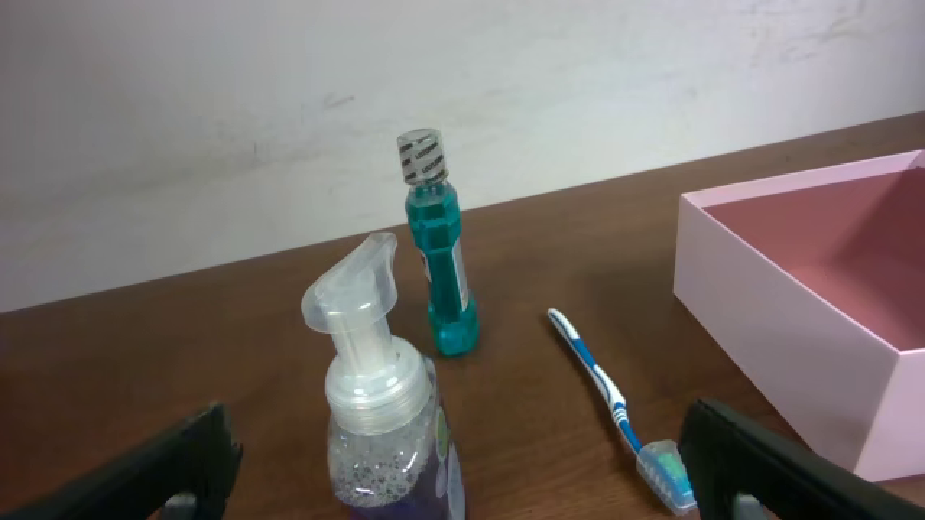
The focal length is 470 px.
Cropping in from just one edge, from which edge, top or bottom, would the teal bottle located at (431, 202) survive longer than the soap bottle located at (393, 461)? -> bottom
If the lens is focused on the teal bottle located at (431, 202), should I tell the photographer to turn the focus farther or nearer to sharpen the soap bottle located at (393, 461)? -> nearer
